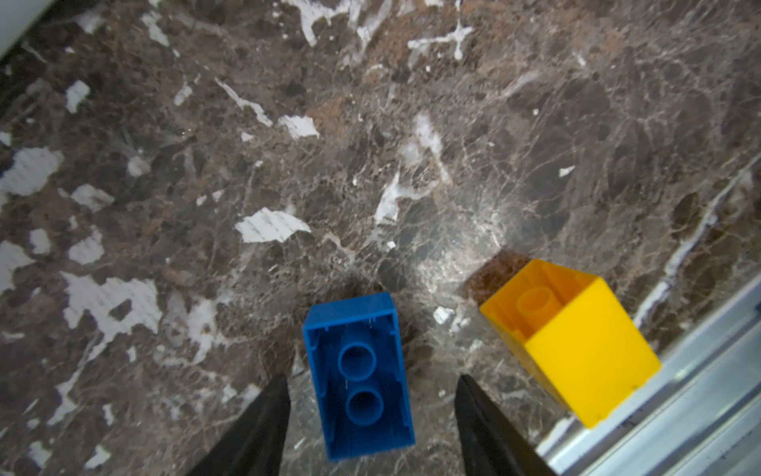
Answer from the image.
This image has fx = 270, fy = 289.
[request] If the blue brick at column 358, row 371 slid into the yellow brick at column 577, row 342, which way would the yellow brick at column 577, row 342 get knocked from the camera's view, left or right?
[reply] right
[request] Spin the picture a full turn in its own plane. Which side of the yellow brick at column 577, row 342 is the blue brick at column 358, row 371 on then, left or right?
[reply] left
